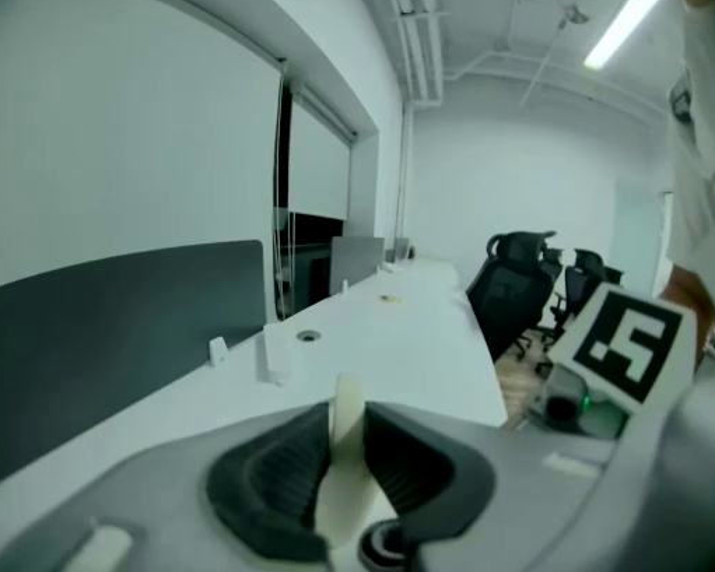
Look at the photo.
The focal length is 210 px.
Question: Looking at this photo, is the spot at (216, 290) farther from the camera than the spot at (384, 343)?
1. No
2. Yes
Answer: 1

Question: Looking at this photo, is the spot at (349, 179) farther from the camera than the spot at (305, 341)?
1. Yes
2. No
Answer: 1

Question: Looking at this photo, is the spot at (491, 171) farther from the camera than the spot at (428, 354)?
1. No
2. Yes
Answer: 2

